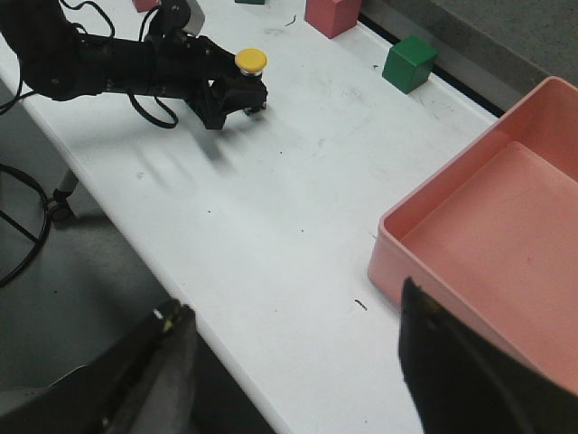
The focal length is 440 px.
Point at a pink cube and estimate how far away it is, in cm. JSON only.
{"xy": [331, 17], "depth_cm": 65.2}
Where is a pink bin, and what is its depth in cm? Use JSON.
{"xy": [484, 235], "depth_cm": 49.7}
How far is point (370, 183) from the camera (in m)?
0.534
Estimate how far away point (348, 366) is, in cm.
41.4
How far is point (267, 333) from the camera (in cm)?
42.5
